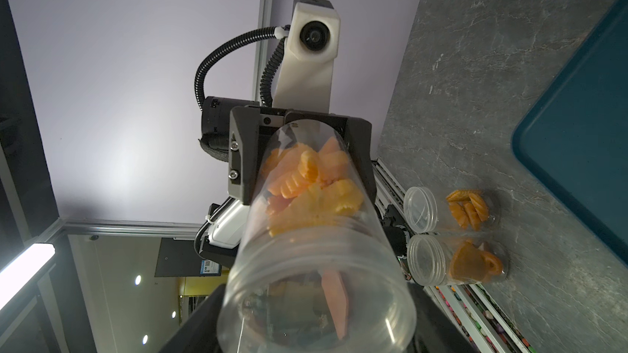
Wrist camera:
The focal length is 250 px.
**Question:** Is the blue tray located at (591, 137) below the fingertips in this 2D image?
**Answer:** No.

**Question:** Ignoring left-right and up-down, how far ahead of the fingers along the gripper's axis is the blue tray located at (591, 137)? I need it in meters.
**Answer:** Around 0.197 m to go.

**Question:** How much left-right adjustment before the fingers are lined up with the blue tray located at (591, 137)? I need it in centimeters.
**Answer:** Should be 30.5 cm to the right.

